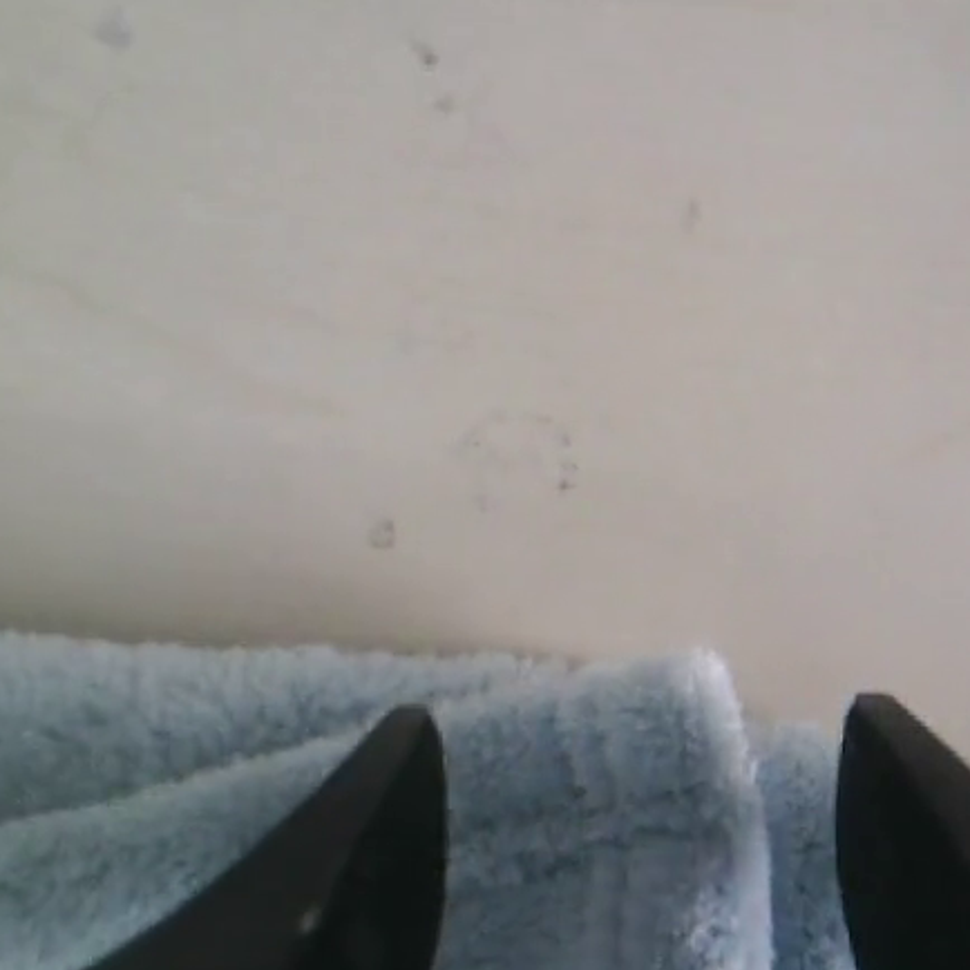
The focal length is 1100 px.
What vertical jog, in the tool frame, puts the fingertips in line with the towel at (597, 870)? down 2.1 centimetres
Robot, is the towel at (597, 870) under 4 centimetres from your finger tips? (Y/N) Y
